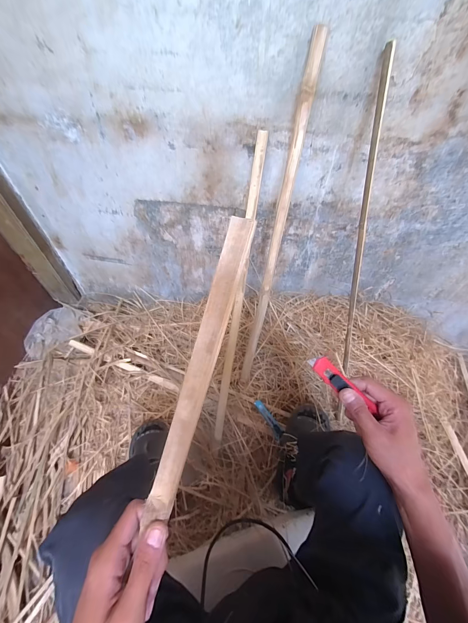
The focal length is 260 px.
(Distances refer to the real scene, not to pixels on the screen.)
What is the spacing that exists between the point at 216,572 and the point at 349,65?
101.0 cm

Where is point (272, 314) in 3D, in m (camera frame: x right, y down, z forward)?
(0.140, 0.011, 0.942)

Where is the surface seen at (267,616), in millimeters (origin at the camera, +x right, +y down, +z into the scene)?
(47, 429, 369)

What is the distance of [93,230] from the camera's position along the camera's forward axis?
901 millimetres

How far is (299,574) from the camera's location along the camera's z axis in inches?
15.57

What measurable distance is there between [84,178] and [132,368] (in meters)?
0.62

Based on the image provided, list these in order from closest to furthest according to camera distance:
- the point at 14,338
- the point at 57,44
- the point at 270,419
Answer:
the point at 57,44 < the point at 270,419 < the point at 14,338

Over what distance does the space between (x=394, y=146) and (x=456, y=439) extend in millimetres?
861

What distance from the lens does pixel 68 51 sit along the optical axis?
0.54 metres

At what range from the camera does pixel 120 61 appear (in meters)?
0.54

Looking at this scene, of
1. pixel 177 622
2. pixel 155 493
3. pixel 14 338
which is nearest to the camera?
pixel 155 493

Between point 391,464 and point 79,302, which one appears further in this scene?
point 79,302

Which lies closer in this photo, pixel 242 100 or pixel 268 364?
pixel 242 100

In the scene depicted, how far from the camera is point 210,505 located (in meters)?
0.76

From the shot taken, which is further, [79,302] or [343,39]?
[79,302]

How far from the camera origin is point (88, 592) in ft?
0.75

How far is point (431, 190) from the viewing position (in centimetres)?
63.6

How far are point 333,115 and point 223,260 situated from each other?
52.2 centimetres

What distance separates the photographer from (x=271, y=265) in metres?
0.69

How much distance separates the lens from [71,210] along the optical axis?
847mm

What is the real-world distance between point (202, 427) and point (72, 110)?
0.94m

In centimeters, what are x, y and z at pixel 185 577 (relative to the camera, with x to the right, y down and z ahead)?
(-9.5, 52.2, 51.4)

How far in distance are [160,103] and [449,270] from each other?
918 mm
